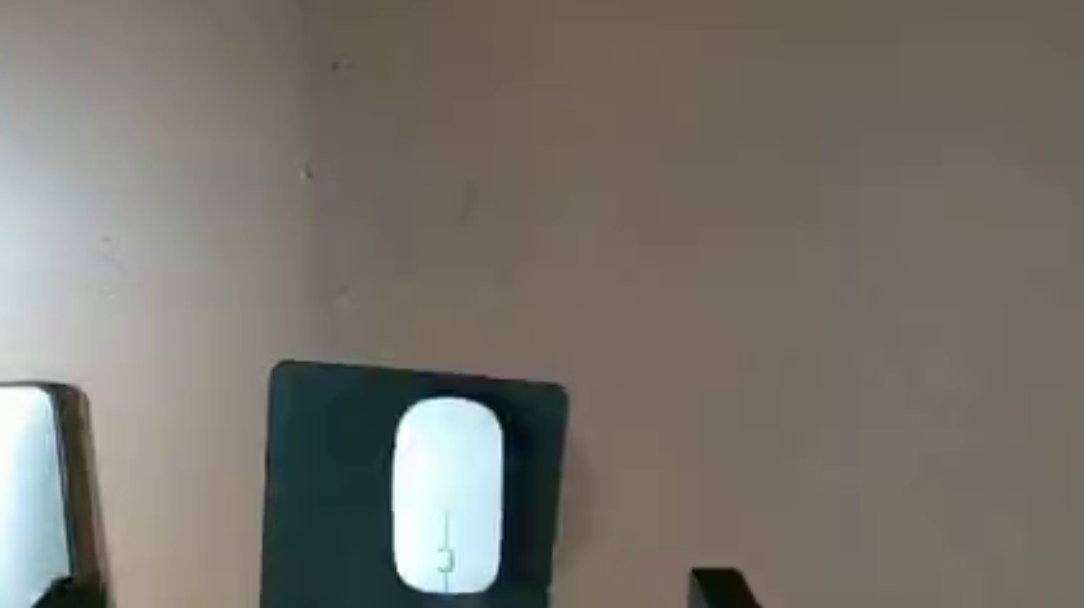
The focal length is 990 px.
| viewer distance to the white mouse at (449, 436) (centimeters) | 52.2 |
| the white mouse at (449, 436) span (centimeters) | 11.0 |
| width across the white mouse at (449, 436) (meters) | 0.059 |
